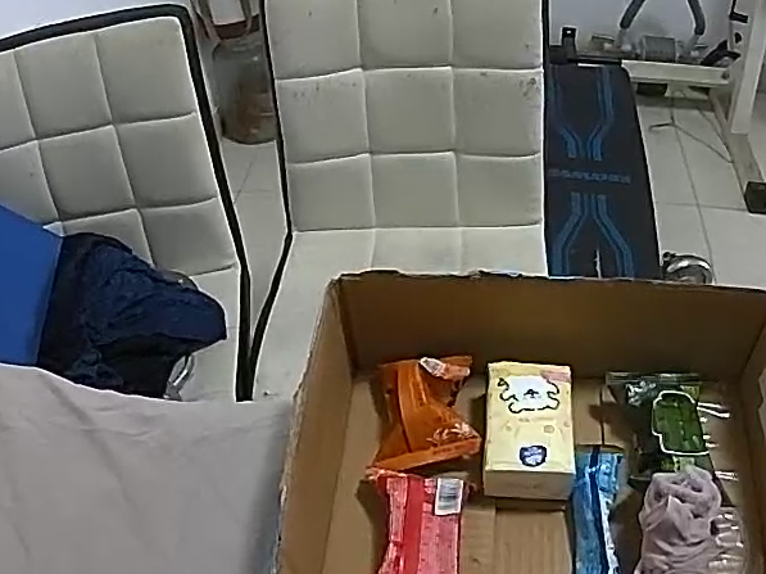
In the photo, is the orange packet seen at 424,415 further right or further left than the pale purple cloth seen at 681,543?
left
If the green packet seen at 666,415 were picked up and set down at the yellow tissue pack, which way would it have moved across the image: left or right?
left
the spot where the red packet seen at 413,543 is: what camera-relative move (left/right, up/down, forward/back) gets the blue packet seen at 593,533 there? [inches]
left 5 inches, down 0 inches and back 0 inches
To reach the red packet seen at 413,543 in this image, which way should the green packet seen at 666,415 go vertically?
down
From what you can see on screen, is the pale purple cloth seen at 681,543 up or down from the yellow tissue pack?
down
Would the yellow tissue pack be narrow enough for fingers opened to 2 inches?
nope
If the robot picked up the orange packet seen at 424,415 and carried it over to the blue packet seen at 593,533, would it move up or down in the image?
down
